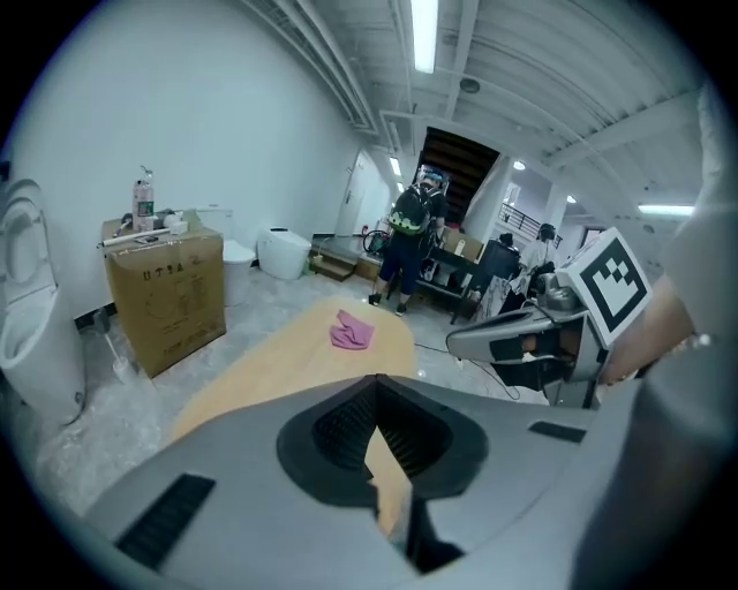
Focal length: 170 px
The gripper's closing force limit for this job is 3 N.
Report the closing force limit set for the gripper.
The gripper's closing force limit is 3 N.
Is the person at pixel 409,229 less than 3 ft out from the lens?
No
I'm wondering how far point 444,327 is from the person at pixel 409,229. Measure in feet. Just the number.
4.1
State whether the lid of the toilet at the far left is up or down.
Up
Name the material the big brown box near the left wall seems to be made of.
Cardboard
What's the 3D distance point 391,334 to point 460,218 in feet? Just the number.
13.2
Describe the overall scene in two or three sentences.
A gripper is held over a light wooden surface with a crumpled pink cloth on it, and a second gripper with a black and white marker is visible on the right. The room has white walls, several toilets along the left and back, and a large brown box with bottles and other items on top. Someone wearing a backpack stands further back near a dark table with equipment.
